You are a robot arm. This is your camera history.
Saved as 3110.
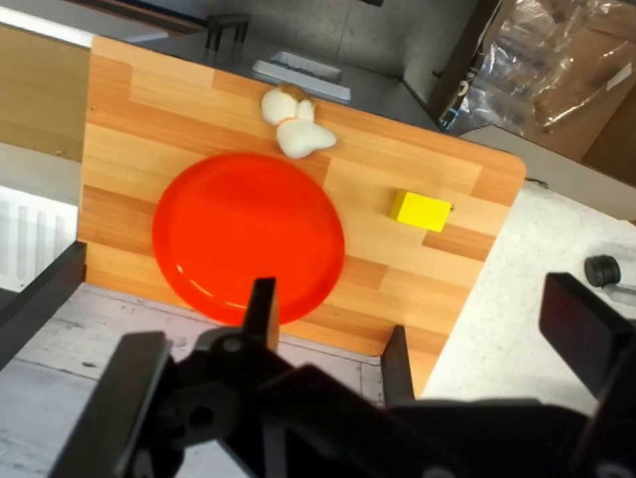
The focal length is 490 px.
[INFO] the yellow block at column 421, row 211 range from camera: 17.2 inches
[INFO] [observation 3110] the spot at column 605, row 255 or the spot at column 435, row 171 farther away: the spot at column 605, row 255
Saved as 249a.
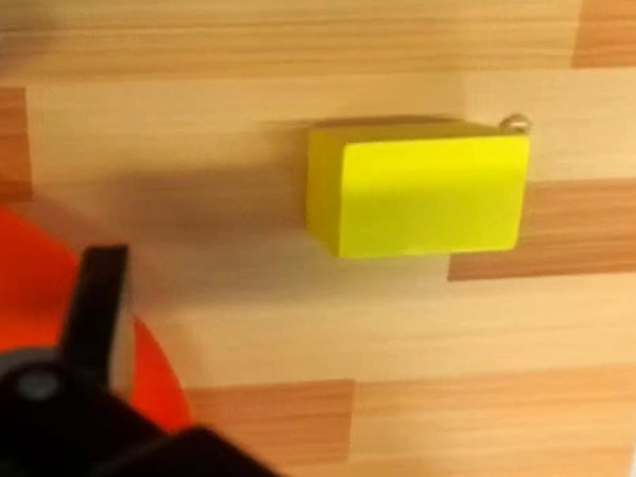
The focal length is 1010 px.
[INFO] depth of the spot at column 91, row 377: 4.6 inches
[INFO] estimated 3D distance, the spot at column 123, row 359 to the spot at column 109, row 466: 1.6 inches
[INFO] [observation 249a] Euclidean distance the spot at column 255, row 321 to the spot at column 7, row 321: 2.5 inches
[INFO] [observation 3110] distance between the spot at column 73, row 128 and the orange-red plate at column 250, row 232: 9.7 inches
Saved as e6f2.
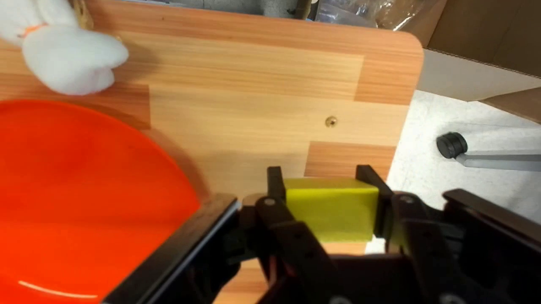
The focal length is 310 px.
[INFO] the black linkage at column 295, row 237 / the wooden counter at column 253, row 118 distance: 4.8 inches
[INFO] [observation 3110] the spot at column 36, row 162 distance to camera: 20.9 inches
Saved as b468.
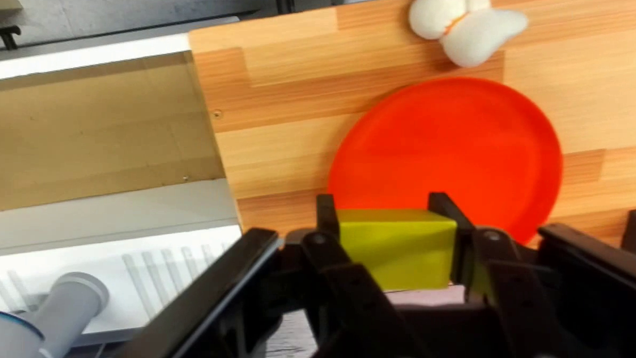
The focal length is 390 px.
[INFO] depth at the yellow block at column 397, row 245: 5.7 inches
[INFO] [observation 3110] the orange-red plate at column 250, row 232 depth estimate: 18.9 inches
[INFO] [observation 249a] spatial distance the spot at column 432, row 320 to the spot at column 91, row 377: 6.8 inches
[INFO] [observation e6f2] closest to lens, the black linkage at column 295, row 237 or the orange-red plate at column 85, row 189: the black linkage
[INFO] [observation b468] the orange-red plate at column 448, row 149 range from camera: 12.3 inches
